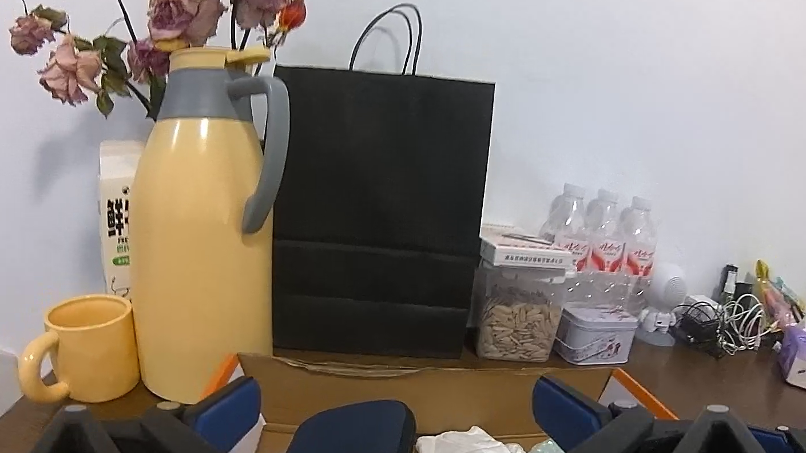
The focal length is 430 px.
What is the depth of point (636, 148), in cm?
59.2
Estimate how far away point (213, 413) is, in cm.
10.6
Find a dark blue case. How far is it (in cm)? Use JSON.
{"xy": [349, 441], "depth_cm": 20.6}
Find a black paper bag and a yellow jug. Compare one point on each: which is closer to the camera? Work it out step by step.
Black paper bag: pixel (383, 213), depth ~ 47.6 cm
Yellow jug: pixel (200, 258), depth ~ 32.0 cm
Comparison: 32.0 < 47.6
Answer: yellow jug
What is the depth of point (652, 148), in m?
0.594
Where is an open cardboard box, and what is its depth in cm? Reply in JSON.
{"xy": [435, 390], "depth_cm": 33.2}
